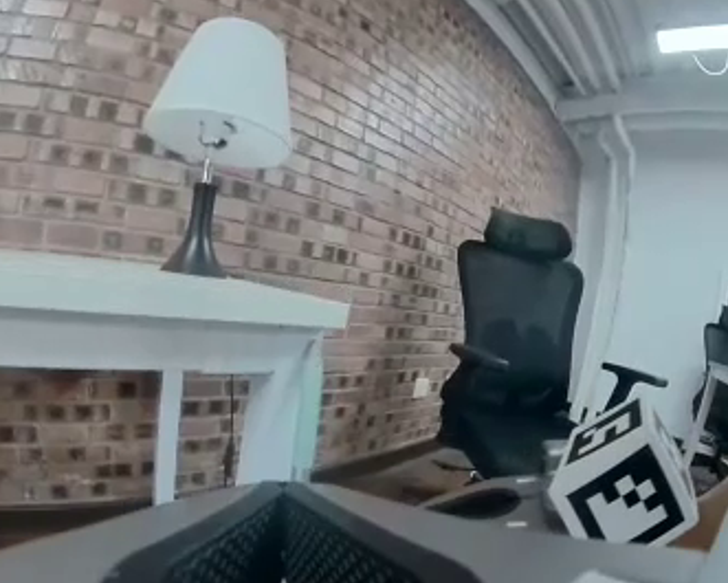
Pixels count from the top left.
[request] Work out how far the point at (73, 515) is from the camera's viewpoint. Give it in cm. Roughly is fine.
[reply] 54
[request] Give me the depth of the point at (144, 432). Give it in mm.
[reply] 693
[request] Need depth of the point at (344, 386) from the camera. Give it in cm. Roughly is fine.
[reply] 117
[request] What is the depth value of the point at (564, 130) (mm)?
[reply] 2682
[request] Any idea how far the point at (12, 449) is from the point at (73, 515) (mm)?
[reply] 258
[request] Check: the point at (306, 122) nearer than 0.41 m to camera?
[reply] no
